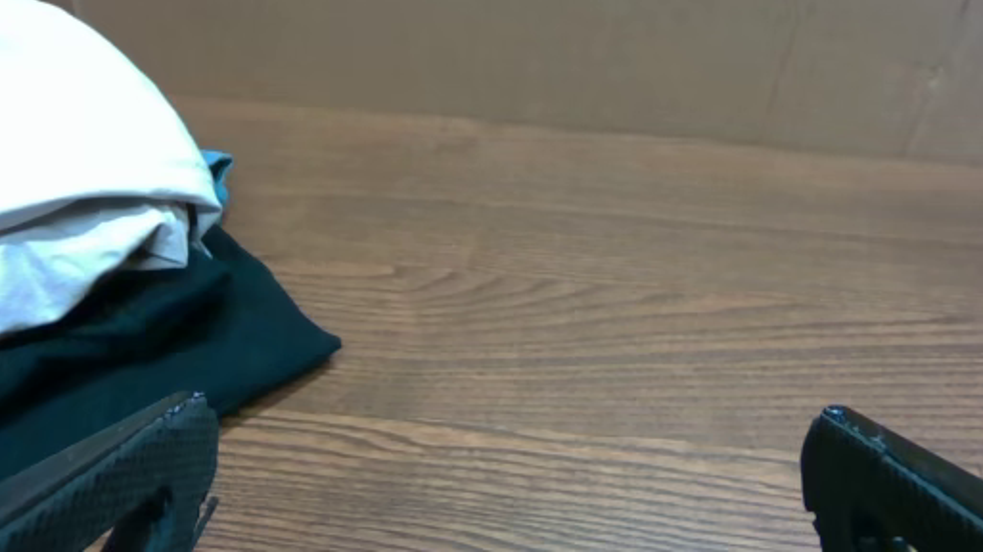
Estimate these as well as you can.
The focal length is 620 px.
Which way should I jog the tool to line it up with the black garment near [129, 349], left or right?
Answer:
Left.
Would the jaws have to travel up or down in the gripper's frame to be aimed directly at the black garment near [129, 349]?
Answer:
Down.
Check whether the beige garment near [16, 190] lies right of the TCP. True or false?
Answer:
False.
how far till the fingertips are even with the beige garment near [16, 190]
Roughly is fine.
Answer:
5 in.
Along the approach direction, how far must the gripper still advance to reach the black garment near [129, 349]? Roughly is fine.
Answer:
5 in.
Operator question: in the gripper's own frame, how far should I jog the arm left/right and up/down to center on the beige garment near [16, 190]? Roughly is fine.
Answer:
Left: 7 in, down: 1 in.
